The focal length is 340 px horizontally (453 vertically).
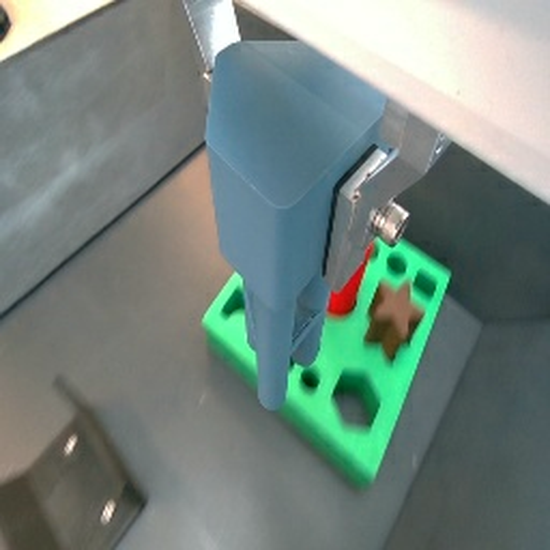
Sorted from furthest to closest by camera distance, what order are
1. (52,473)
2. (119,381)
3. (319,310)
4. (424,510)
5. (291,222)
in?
(119,381) > (52,473) > (424,510) > (319,310) > (291,222)

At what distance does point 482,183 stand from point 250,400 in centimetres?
34.4

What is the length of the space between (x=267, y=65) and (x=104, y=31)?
0.523 meters

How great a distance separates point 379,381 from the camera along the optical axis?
14.70 inches

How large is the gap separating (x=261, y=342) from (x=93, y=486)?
315 mm

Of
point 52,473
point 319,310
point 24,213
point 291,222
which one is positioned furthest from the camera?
point 24,213

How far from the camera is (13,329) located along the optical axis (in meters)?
0.449

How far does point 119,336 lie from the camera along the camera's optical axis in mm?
447

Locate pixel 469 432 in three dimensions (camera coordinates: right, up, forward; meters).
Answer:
(0.222, -0.131, 0.368)

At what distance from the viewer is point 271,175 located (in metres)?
0.103

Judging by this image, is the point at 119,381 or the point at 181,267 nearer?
the point at 119,381

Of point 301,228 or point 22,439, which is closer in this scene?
point 301,228

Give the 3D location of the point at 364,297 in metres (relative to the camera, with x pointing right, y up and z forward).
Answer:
(0.119, -0.021, 0.420)

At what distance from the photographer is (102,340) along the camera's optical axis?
44.4 centimetres

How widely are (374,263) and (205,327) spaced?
0.228 m

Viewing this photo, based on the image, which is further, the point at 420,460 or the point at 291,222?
the point at 420,460

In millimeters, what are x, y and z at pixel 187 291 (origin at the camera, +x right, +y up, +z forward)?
(-115, -17, 478)

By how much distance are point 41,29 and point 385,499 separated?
66.3 cm

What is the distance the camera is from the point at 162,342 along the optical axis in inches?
17.47

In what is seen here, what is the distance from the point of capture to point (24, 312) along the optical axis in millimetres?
460

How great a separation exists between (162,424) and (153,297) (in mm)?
137

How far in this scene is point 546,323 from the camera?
397 millimetres

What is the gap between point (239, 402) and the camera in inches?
16.18
